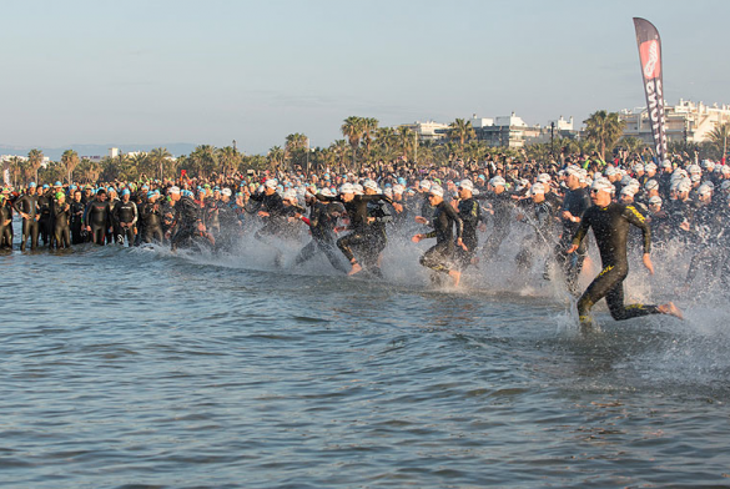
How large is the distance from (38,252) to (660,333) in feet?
66.1

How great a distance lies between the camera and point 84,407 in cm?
760

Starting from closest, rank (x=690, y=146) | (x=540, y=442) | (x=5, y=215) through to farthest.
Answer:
(x=540, y=442)
(x=5, y=215)
(x=690, y=146)

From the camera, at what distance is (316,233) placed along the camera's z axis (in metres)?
17.8

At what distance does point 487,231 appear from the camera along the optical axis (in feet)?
62.0

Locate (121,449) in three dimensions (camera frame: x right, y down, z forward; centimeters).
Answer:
(-167, 140, 637)

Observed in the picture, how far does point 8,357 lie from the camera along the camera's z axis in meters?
9.91

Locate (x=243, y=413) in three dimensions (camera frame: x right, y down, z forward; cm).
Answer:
(-96, 134, 739)

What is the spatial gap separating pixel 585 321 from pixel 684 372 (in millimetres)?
1980

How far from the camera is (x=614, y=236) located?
10.1 m

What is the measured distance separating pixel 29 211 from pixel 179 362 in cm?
1900

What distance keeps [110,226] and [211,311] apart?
16.2m

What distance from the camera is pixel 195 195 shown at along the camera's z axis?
30052 mm

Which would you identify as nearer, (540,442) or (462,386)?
(540,442)

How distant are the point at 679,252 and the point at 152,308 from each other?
8483 millimetres

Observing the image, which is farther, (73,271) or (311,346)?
(73,271)

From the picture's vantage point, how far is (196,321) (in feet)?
42.0

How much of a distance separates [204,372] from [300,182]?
25774 millimetres

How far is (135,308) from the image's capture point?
14.1m

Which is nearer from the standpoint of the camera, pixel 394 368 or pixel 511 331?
pixel 394 368

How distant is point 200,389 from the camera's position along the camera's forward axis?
8.32 m

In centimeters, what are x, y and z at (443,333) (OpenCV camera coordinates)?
(93, 106, 1110)

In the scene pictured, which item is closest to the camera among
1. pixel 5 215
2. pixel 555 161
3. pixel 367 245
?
pixel 367 245
